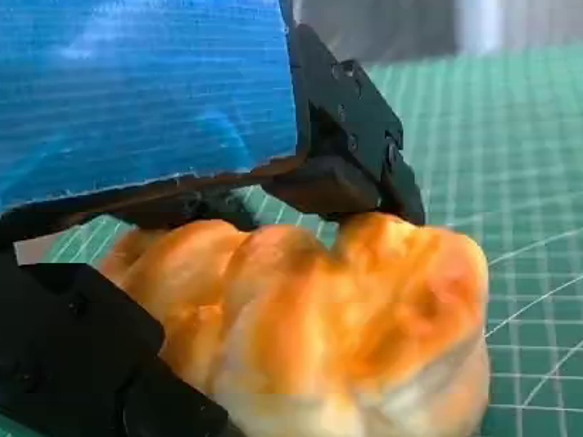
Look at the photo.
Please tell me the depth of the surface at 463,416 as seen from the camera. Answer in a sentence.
The surface at 463,416 is at a depth of 4.4 in.
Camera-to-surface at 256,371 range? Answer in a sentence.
The surface at 256,371 sits 4.4 in from the camera.
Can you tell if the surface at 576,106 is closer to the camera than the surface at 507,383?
no
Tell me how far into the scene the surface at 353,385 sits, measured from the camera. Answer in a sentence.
The scene depth at the surface at 353,385 is 4.3 in.
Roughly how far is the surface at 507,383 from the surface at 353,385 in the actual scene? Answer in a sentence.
The Euclidean distance from the surface at 507,383 to the surface at 353,385 measures 2.1 in.
